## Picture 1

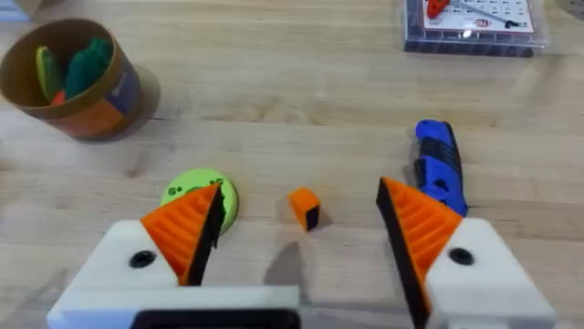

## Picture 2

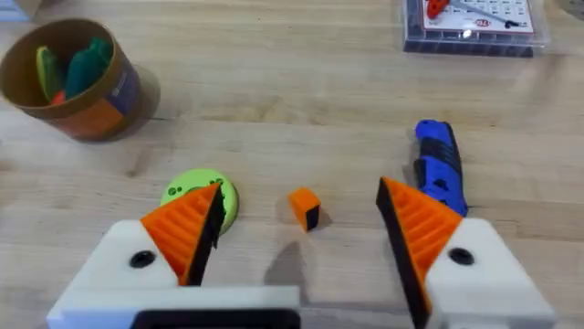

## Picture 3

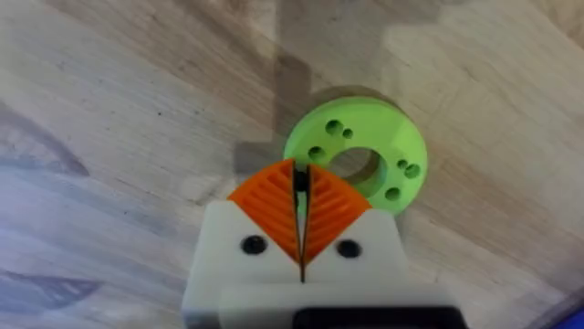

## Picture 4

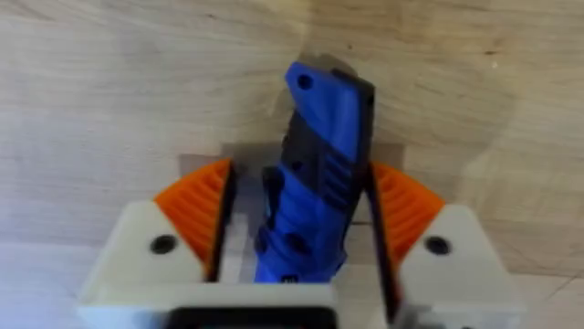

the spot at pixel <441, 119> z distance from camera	20 cm
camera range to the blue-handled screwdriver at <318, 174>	17 cm
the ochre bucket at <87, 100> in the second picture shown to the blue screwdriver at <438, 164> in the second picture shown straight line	41 cm
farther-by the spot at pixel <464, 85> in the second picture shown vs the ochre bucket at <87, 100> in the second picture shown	9 cm
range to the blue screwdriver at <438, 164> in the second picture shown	38 cm
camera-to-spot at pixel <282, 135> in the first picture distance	45 cm
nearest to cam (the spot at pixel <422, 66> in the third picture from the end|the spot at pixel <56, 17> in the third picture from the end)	the spot at pixel <422, 66> in the third picture from the end
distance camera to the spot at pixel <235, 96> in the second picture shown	48 cm
